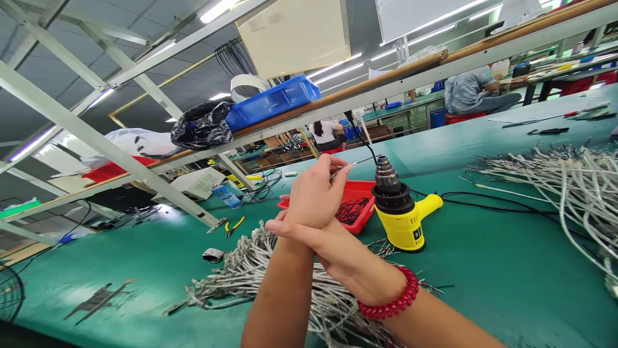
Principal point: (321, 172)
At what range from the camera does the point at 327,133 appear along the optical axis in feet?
8.823

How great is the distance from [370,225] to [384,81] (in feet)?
1.515

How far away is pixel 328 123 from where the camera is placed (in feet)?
8.942

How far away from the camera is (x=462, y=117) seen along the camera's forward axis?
86.84 inches

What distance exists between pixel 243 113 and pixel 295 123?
128mm

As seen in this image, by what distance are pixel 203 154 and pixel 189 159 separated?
2.90 inches

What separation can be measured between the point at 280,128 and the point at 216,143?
15.9 cm

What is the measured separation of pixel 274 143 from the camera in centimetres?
365.9

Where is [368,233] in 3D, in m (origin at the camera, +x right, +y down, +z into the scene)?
(0.133, 0.226, 0.424)

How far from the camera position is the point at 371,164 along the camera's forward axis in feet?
5.136

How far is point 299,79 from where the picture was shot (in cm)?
32.0

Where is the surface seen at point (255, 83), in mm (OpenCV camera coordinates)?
(-149, -267, 341)

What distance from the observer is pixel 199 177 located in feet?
4.354

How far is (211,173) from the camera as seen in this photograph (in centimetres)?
145.5

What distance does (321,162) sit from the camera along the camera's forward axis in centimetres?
18.6

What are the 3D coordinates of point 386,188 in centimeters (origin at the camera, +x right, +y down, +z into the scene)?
(11.0, 3.6, 25.4)

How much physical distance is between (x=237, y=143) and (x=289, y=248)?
0.428 m

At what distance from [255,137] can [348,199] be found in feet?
1.414
